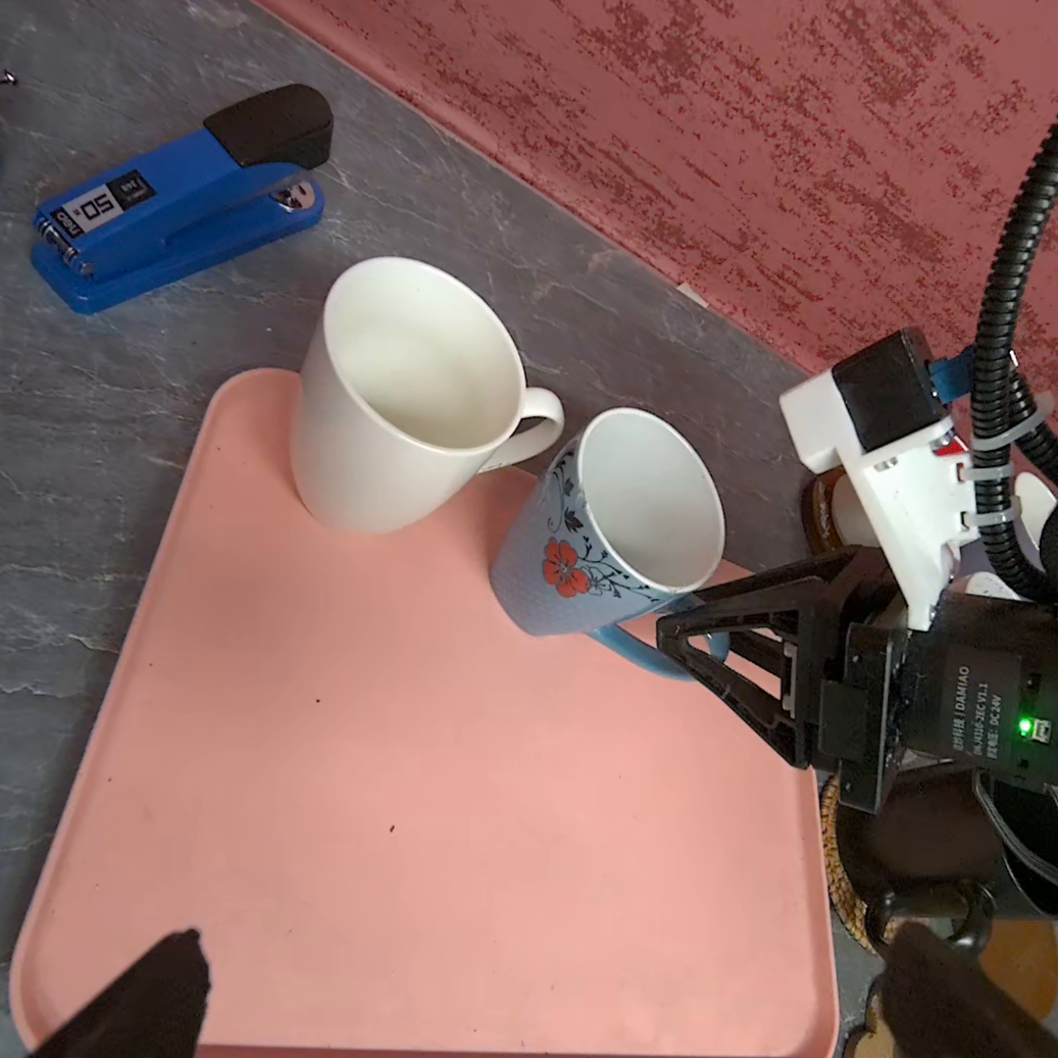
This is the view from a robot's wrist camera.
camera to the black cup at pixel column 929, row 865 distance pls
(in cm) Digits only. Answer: 38.6
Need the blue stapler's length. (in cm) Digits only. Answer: 14.7
